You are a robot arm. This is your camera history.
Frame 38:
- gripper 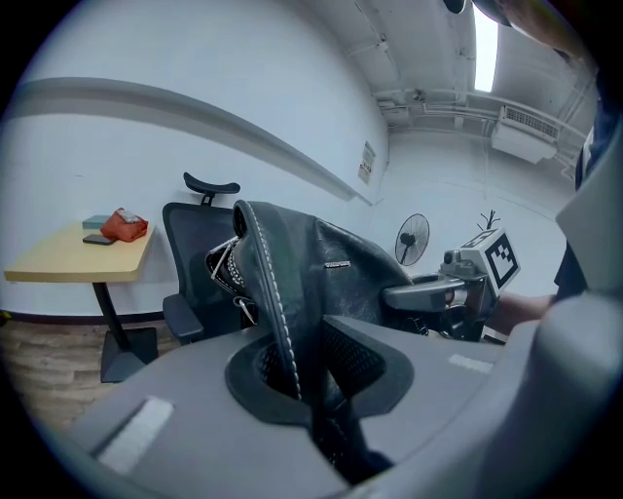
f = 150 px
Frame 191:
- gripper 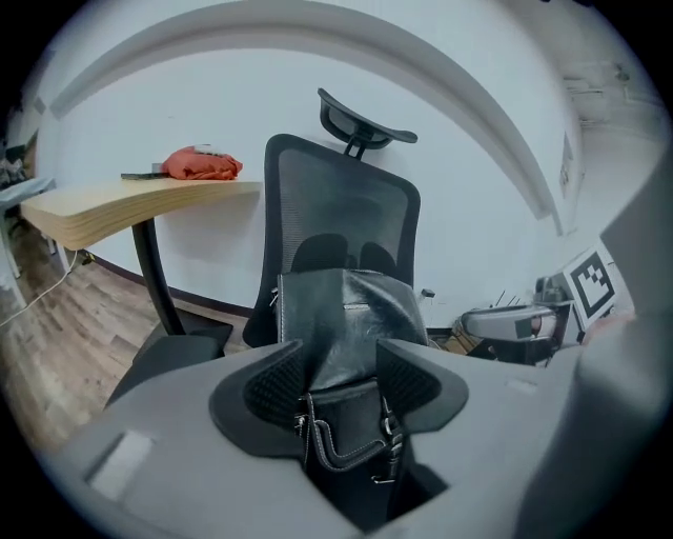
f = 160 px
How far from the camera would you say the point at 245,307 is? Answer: I'd say 0.789 metres.
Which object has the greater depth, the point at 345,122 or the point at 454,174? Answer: Probably the point at 454,174.
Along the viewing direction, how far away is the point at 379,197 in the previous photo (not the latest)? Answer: The point at 379,197 in the previous photo (not the latest) sits about 2.340 metres away.
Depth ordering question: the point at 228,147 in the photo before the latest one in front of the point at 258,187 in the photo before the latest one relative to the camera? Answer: Yes
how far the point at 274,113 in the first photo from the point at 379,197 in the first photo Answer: Around 2.108 metres, point to point.
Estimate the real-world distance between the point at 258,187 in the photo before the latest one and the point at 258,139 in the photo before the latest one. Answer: roughly 0.363 metres
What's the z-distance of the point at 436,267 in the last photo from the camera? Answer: Its depth is about 0.826 metres.
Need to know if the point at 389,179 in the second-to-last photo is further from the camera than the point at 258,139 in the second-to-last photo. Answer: Yes
